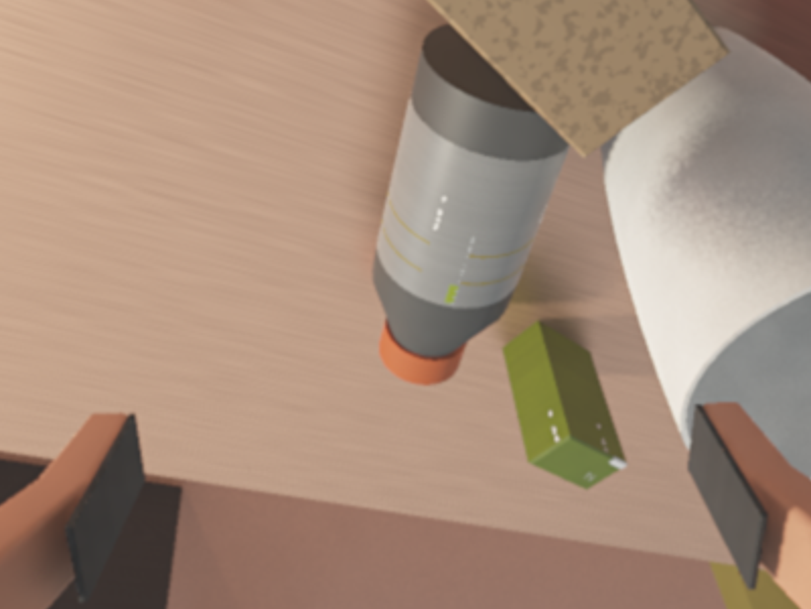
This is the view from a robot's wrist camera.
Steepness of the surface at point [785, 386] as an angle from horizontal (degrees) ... 88 degrees
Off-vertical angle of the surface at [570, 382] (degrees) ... 0 degrees
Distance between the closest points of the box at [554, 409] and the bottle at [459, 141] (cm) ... 3 centimeters
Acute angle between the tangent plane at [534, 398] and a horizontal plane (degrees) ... 90 degrees
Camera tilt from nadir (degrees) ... 46 degrees
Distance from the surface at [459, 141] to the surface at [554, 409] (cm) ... 13 centimeters
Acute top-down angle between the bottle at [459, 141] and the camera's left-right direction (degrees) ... 79 degrees
